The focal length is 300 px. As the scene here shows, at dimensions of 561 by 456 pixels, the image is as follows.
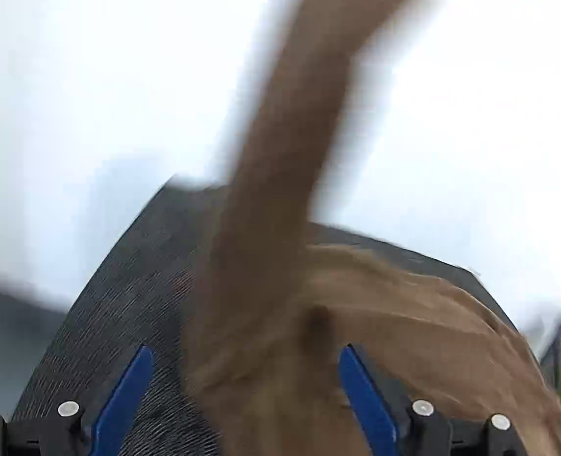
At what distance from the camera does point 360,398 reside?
8.5 centimetres

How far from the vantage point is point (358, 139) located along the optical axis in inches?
19.73

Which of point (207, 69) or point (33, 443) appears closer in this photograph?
point (33, 443)

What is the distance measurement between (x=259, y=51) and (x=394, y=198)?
14.38 inches

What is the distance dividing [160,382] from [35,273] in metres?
0.614

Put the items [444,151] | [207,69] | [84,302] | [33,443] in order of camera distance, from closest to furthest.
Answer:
[33,443] < [84,302] < [207,69] < [444,151]

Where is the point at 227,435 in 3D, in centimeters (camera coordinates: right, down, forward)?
(-3.2, 13.6, 16.3)

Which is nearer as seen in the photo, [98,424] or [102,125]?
[98,424]

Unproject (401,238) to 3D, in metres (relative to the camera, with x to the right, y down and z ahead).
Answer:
(0.262, 0.016, 0.620)

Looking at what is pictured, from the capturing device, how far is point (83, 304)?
216mm

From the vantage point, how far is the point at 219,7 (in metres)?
0.342

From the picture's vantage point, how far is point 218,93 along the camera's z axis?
42.6 centimetres

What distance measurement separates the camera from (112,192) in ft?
1.589

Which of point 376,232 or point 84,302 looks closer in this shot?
point 84,302

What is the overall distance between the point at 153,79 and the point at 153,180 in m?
0.179

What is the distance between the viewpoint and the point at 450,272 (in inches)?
24.40

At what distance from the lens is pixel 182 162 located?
19.03 inches

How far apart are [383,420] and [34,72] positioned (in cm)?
56.4

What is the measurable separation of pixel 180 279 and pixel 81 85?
14.32 inches

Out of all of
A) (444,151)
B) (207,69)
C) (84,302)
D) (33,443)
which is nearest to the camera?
(33,443)

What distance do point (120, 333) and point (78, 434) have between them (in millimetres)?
173

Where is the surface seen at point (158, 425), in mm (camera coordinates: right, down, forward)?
(-76, 125, 151)

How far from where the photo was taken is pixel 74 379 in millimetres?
152
